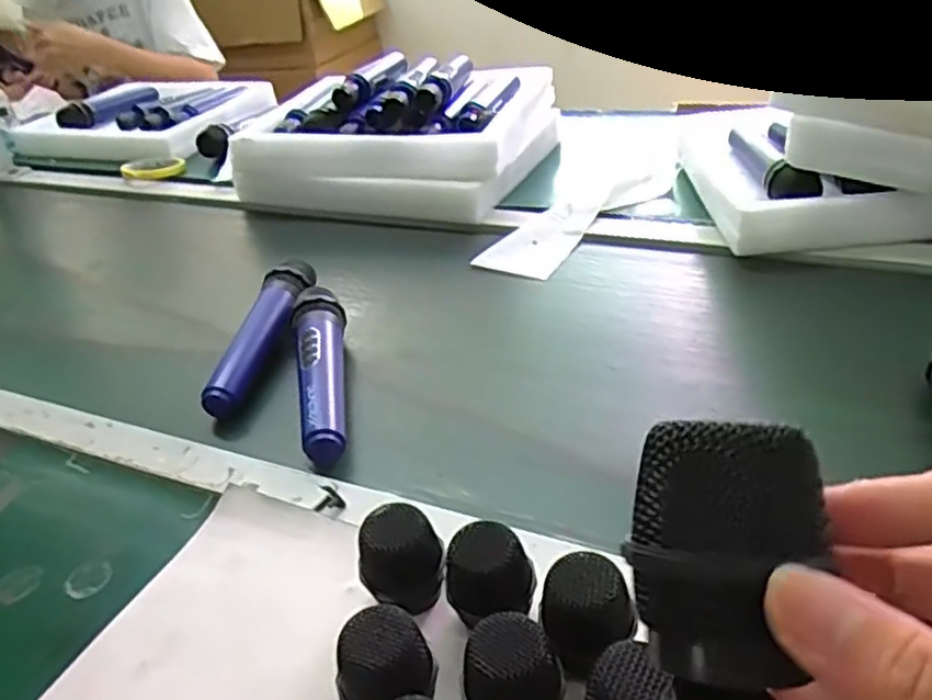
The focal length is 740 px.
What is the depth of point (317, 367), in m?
0.586
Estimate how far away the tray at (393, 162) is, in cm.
97.0
